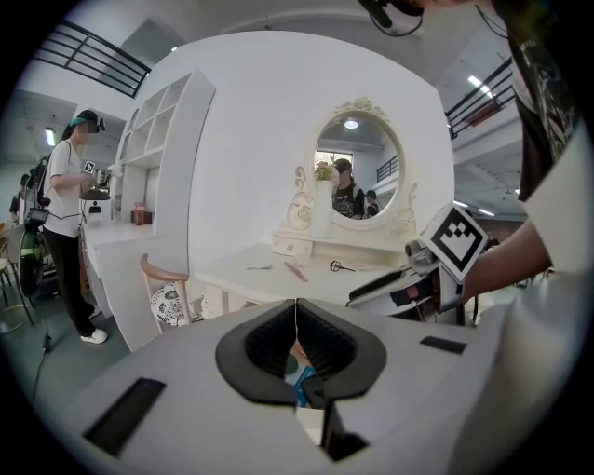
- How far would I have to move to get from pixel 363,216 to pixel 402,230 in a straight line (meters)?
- 0.214 meters
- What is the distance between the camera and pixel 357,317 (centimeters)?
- 7.9 centimeters
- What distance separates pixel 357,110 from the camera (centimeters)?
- 53.7 centimeters
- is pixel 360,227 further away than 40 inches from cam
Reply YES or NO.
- NO
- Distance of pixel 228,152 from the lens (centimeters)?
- 70.9 centimeters
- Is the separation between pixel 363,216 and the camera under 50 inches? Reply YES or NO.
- YES
